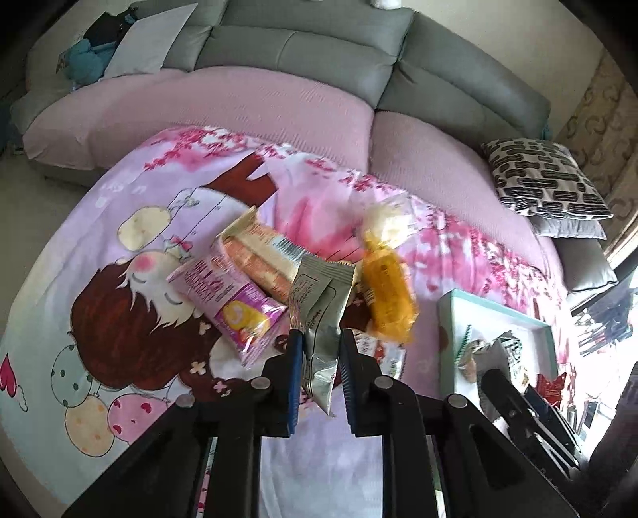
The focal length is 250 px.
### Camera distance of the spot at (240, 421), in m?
About 0.061 m.

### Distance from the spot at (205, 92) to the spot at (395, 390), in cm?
About 70.8 cm.

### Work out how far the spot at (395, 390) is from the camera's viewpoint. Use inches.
About 3.0 in.

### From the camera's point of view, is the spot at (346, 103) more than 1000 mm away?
No.

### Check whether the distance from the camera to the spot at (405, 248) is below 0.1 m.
No.

